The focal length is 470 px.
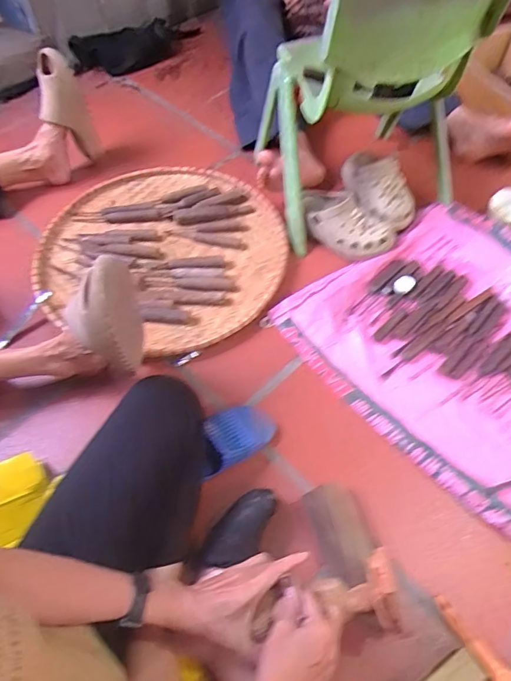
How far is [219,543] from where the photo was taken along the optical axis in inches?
25.39

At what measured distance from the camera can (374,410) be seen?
78.6cm

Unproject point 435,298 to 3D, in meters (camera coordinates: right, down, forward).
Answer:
(0.354, -0.083, 0.917)

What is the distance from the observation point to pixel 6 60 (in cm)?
124.9

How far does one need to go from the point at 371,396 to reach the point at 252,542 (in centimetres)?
31.6

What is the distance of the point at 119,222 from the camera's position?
3.365 feet

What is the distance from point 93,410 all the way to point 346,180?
0.729 m

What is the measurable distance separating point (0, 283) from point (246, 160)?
65.0 cm

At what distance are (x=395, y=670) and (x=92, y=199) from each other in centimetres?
103.4

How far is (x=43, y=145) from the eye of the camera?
1.009 metres

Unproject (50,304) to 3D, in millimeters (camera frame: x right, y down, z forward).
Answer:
(-390, -69, 889)

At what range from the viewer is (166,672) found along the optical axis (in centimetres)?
57.0

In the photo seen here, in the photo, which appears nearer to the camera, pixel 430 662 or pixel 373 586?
pixel 373 586

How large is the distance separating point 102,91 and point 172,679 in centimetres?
135.5

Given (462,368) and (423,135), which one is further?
(423,135)

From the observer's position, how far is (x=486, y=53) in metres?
1.261

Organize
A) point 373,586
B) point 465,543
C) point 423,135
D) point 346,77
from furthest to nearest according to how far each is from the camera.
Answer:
point 423,135
point 346,77
point 465,543
point 373,586

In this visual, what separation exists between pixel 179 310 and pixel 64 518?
40.6 cm

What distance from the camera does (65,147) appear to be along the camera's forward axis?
1033mm

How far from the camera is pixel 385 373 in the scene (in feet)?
2.719

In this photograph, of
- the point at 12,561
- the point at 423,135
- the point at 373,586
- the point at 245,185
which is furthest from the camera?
the point at 423,135

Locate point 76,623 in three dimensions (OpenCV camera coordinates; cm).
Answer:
(-18.6, 29.4, 48.6)

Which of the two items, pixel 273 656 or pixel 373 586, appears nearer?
pixel 273 656
